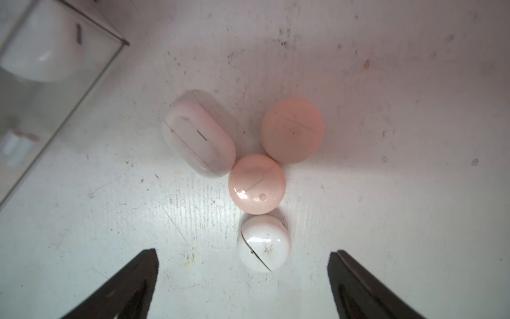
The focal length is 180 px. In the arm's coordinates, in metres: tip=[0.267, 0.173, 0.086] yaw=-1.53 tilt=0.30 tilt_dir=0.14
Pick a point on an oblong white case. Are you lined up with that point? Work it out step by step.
Oblong white case: at (199, 138)
Where the gripper would land: (249, 211)
Error right in the image ~ -0.040 m
Error up in the image ~ 0.058 m
Image right, in the arm's axes = (cos(yaw), sin(yaw)) = (cos(-1.53), sin(-1.53)) = (0.041, -0.999)
Image up, in the arm's axes = (-sin(yaw), cos(yaw)) = (0.999, 0.041)
Move = error right * image right + error up * image up = -0.040 * (0.041, -0.999) + 0.058 * (0.999, 0.041) = (0.056, 0.042) m
Target = tip + move = (0.267, 0.173) + (0.056, 0.042) = (0.323, 0.215) m
Length of the move = sqrt(0.056**2 + 0.042**2) = 0.070 m
Lined up (within 0.02 m)? 0.070 >= 0.02, so no
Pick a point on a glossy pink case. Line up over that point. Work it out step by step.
Glossy pink case: at (256, 184)
Where the gripper would land: (249, 211)
Error right in the image ~ 0.005 m
Error up in the image ~ 0.023 m
Image right, in the arm's axes = (cos(yaw), sin(yaw)) = (cos(-1.53), sin(-1.53)) = (0.041, -0.999)
Image up, in the arm's axes = (-sin(yaw), cos(yaw)) = (0.999, 0.041)
Move = error right * image right + error up * image up = 0.005 * (0.041, -0.999) + 0.023 * (0.999, 0.041) = (0.023, -0.004) m
Target = tip + move = (0.267, 0.173) + (0.023, -0.004) = (0.290, 0.169) m
Length of the move = sqrt(0.023**2 + (-0.004)**2) = 0.023 m
Lined up to begin with (within 0.02 m)? 0.023 >= 0.02, so no
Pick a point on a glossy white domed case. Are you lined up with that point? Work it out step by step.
Glossy white domed case: at (265, 243)
Where the gripper would land: (249, 211)
Error right in the image ~ 0.013 m
Error up in the image ~ -0.028 m
Image right, in the arm's axes = (cos(yaw), sin(yaw)) = (cos(-1.53), sin(-1.53)) = (0.041, -0.999)
Image up, in the arm's axes = (-sin(yaw), cos(yaw)) = (0.999, 0.041)
Move = error right * image right + error up * image up = 0.013 * (0.041, -0.999) + (-0.028) * (0.999, 0.041) = (-0.027, -0.014) m
Target = tip + move = (0.267, 0.173) + (-0.027, -0.014) = (0.240, 0.159) m
Length of the move = sqrt((-0.027)**2 + (-0.014)**2) = 0.030 m
Lined up (within 0.02 m)? 0.030 >= 0.02, so no
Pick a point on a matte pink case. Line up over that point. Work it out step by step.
Matte pink case: at (292, 130)
Where the gripper would land: (249, 211)
Error right in the image ~ 0.032 m
Error up in the image ~ 0.064 m
Image right, in the arm's axes = (cos(yaw), sin(yaw)) = (cos(-1.53), sin(-1.53)) = (0.041, -0.999)
Image up, in the arm's axes = (-sin(yaw), cos(yaw)) = (0.999, 0.041)
Move = error right * image right + error up * image up = 0.032 * (0.041, -0.999) + 0.064 * (0.999, 0.041) = (0.065, -0.029) m
Target = tip + move = (0.267, 0.173) + (0.065, -0.029) = (0.332, 0.144) m
Length of the move = sqrt(0.065**2 + (-0.029)**2) = 0.071 m
Lined up to begin with (within 0.02 m)? 0.071 >= 0.02, so no
